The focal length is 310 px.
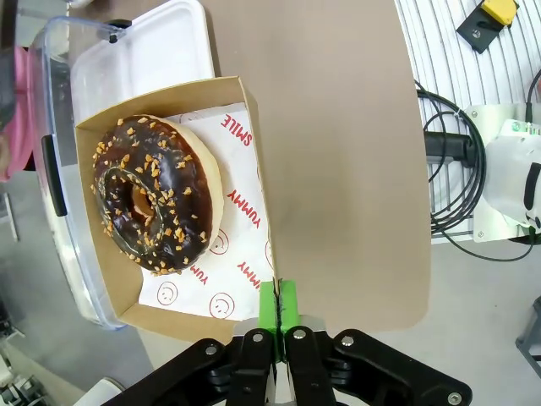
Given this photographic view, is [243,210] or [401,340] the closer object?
[243,210]

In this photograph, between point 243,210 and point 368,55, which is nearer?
point 243,210

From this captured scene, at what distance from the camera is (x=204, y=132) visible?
165 millimetres

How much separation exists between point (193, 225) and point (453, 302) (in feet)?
4.835

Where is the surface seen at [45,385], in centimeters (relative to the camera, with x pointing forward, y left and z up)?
(331.4, 360.0, -285.7)

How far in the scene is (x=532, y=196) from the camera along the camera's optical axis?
28.0cm

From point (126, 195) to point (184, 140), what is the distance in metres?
0.049

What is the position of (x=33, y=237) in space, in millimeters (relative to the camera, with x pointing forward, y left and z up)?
(2206, 2172, -278)

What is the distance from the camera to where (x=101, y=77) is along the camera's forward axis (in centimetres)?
45.8

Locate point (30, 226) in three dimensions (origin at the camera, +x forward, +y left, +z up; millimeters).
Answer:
(2181, 2177, -175)

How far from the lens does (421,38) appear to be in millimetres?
422

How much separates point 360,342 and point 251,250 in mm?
92

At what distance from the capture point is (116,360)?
219.3 cm

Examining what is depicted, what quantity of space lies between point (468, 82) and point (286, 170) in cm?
35.7

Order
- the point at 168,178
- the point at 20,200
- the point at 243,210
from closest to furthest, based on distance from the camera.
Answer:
the point at 168,178, the point at 243,210, the point at 20,200

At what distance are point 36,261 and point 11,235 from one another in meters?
0.569

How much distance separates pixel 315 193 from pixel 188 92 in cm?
27.7

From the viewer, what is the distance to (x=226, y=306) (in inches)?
7.28

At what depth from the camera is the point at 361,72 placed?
13.56 inches

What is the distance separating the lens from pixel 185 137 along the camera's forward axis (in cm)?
14.2

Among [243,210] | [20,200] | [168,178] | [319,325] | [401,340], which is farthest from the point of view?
[20,200]

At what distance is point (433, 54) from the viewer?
0.424m
